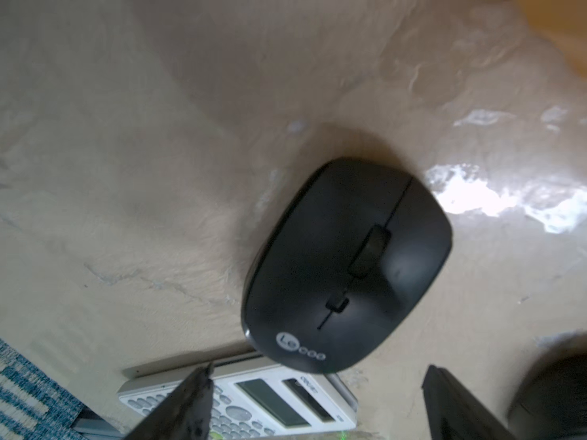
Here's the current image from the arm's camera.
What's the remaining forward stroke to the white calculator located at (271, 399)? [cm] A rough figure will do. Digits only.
4
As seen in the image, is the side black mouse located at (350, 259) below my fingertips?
No.
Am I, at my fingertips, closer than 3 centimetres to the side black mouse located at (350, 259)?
No.
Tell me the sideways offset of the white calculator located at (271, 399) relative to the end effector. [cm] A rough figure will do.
left 3
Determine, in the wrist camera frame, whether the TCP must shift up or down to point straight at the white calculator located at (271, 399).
down
